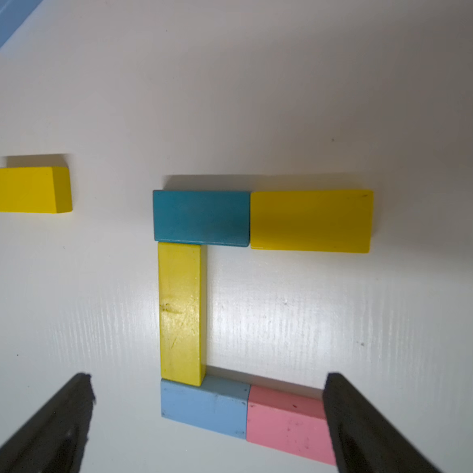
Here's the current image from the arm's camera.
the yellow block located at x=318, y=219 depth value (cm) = 14.1
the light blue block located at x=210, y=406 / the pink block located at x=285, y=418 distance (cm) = 4.7
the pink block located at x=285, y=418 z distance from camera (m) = 0.164
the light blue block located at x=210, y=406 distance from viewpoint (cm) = 17.8
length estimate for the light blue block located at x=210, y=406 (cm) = 5.8
